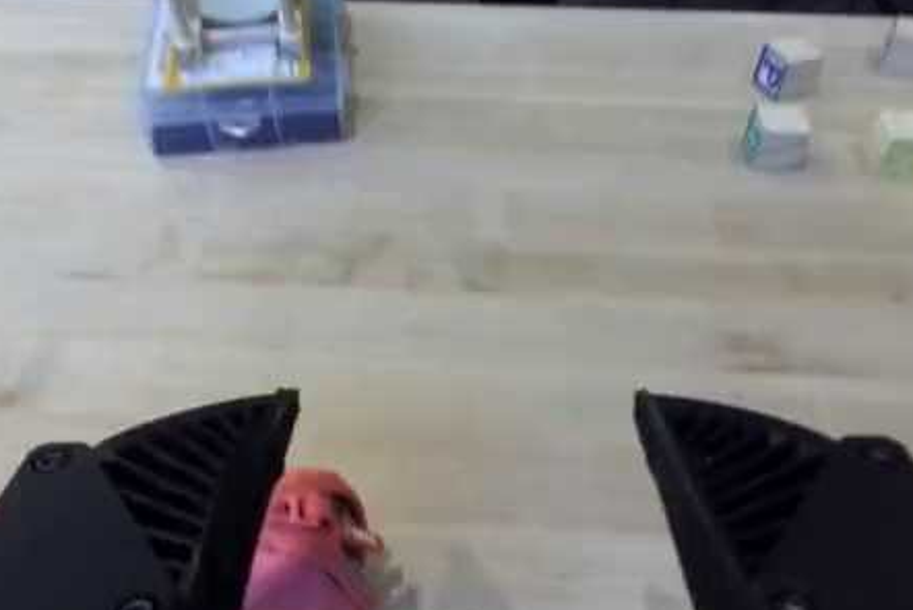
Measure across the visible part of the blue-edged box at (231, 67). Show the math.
Actual size ≈ 13.1 cm
Edges: (145, 76), (347, 57)
Size in the image = √((347 - 145)² + (76 - 57)²) = 203 px
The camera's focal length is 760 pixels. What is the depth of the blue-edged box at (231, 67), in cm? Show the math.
Depth = focal length · actual size / size in the image = 760 · 13.1 / 203 = 49.0 cm
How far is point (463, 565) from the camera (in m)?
0.33
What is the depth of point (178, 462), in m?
0.15
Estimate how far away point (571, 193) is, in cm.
47.4
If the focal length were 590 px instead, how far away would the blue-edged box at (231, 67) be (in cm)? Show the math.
Depth = focal length · actual size / size in the image = 590 · 13.1 / 203 = 38.1 cm
